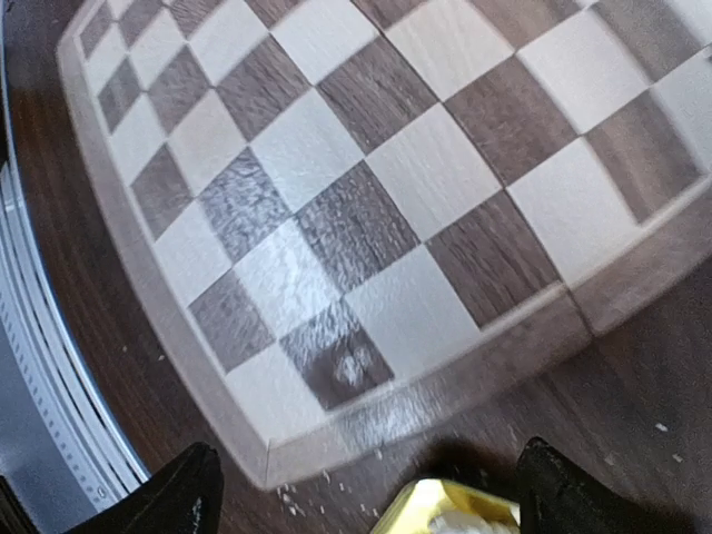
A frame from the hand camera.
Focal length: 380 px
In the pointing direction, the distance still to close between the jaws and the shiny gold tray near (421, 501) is 0.010 meters.
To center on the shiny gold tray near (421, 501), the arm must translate right.
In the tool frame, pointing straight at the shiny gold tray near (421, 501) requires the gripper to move down.
